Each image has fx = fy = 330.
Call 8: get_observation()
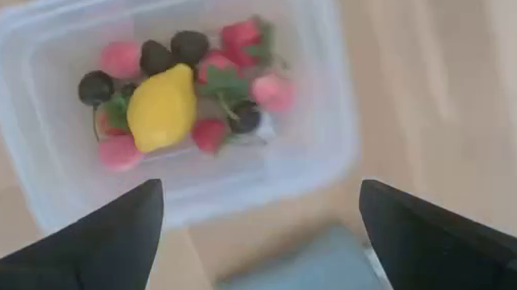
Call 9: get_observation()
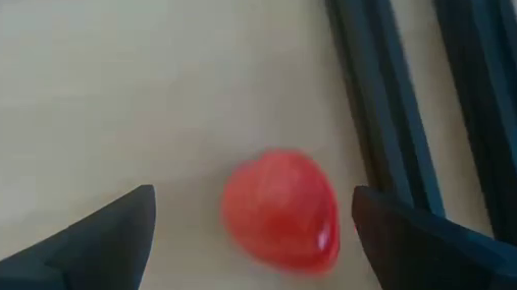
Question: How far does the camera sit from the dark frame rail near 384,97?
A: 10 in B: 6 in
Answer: B

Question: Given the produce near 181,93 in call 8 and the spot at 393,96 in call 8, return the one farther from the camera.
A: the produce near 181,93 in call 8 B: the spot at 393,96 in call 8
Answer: B

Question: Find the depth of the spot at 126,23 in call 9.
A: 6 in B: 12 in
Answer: A

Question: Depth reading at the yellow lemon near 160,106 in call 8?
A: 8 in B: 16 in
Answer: A

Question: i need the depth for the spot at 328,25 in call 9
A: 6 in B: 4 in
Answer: A

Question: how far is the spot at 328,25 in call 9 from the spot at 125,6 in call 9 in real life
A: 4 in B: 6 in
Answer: A

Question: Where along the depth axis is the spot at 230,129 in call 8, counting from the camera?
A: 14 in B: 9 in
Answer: B

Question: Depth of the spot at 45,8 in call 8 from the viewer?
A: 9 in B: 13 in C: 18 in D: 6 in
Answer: D

